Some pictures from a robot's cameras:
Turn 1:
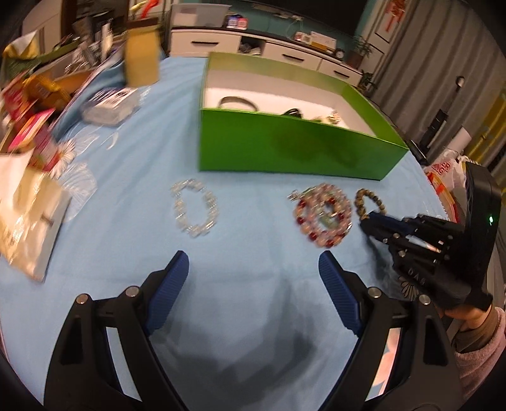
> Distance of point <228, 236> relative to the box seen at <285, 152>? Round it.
10 cm
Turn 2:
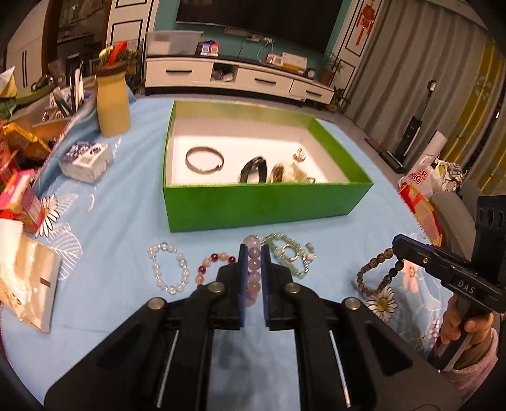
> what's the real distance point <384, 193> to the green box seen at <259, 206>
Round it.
36 cm
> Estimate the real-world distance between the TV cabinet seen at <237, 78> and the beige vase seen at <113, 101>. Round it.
165 cm
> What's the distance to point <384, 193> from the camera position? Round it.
39 cm
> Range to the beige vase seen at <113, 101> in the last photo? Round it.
25 cm
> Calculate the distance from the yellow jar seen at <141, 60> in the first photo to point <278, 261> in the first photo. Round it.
38 cm
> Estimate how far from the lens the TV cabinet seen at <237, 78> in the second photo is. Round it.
157 cm
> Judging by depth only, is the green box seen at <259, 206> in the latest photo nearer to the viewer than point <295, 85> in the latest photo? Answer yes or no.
Yes
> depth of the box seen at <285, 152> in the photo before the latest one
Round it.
19 cm
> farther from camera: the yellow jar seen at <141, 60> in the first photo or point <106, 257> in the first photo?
The yellow jar seen at <141, 60> in the first photo
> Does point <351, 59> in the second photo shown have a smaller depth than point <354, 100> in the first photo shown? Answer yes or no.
No
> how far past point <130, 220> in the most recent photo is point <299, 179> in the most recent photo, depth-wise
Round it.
11 cm
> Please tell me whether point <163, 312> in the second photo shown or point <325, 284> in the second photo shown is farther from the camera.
Point <325, 284> in the second photo shown
